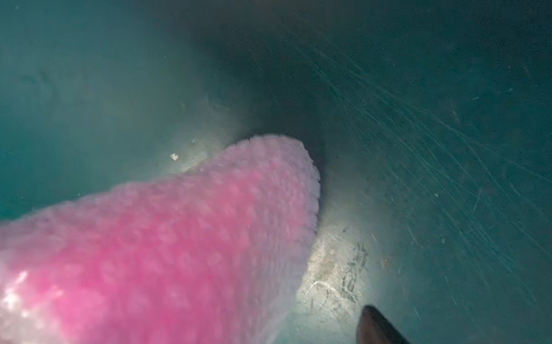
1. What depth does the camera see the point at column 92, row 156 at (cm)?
25.9 centimetres.
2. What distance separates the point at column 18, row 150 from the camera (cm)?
28.4 centimetres.
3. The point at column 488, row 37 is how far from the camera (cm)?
17.9 centimetres.
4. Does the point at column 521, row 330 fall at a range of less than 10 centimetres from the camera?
No.
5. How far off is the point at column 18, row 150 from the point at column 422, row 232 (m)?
0.359 metres.
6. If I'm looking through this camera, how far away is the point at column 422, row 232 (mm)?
207 millimetres.
